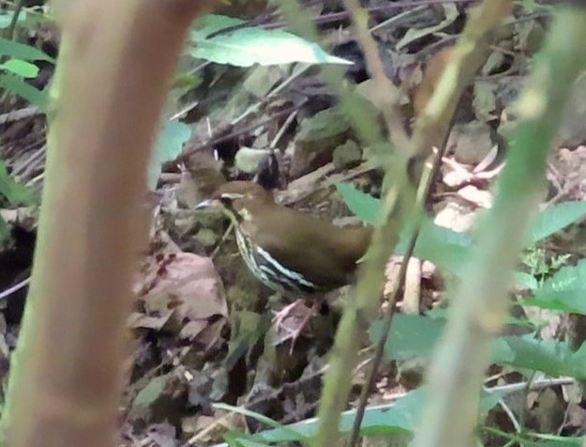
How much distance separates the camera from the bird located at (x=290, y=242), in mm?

1567mm.

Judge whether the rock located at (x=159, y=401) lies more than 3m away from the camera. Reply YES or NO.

NO.

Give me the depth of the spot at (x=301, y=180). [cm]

171.6cm.

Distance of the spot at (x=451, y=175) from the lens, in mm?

1535mm.

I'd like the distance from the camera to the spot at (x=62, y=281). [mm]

657mm.

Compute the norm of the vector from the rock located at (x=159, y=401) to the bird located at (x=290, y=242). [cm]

20.5cm.

